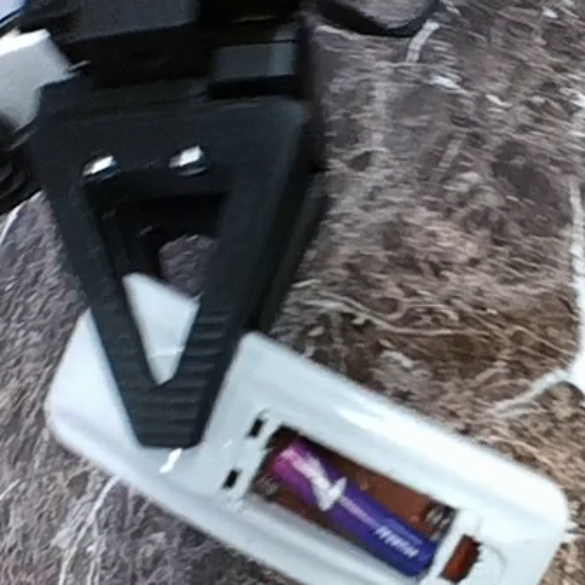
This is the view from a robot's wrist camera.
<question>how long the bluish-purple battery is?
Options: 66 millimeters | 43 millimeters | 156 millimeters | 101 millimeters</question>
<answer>43 millimeters</answer>
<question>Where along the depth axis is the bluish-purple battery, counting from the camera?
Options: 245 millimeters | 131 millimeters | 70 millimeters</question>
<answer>131 millimeters</answer>
